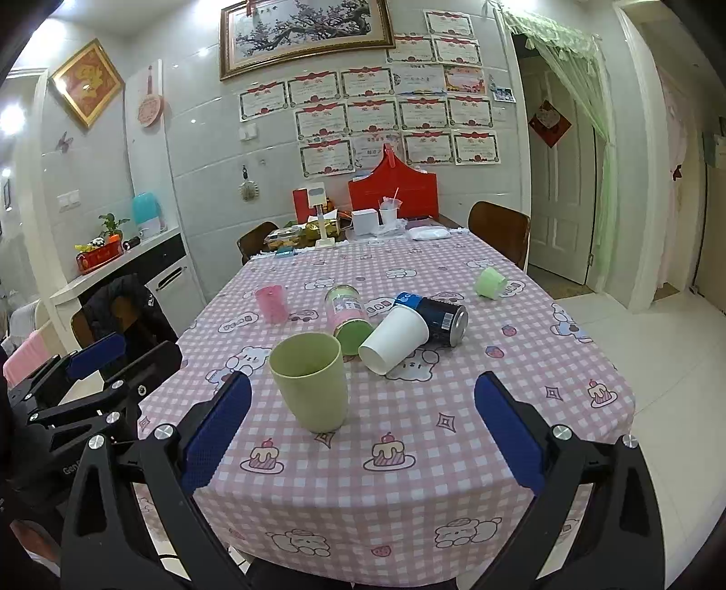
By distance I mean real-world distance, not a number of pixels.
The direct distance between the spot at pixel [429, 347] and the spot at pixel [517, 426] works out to 1.2 feet.
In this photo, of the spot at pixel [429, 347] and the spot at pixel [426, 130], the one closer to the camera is the spot at pixel [429, 347].
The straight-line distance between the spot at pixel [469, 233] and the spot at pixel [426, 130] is 2.4 feet.
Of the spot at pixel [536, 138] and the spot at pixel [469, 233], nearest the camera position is the spot at pixel [469, 233].
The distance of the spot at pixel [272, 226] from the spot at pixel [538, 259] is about 7.6 feet.
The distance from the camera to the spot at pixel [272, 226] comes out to 4.3 feet.
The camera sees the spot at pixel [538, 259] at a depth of 7.4 feet.
